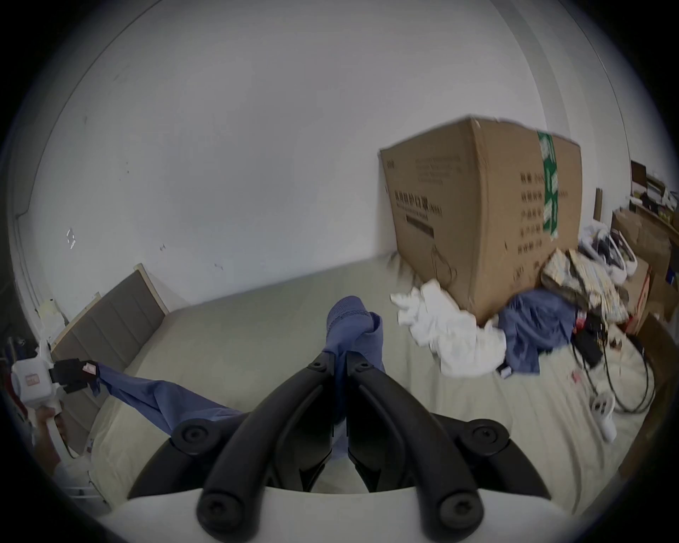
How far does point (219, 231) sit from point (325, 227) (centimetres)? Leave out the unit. 52.9
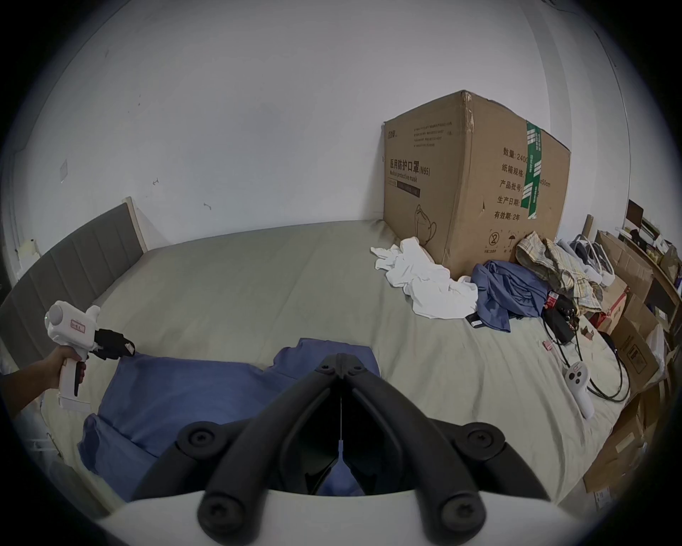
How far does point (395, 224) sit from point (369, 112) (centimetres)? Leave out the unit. 55.3
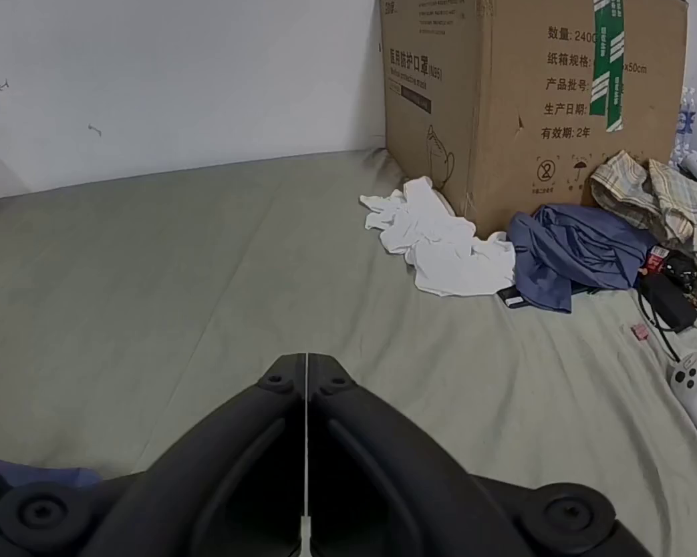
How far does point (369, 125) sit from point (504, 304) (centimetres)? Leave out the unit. 77.6
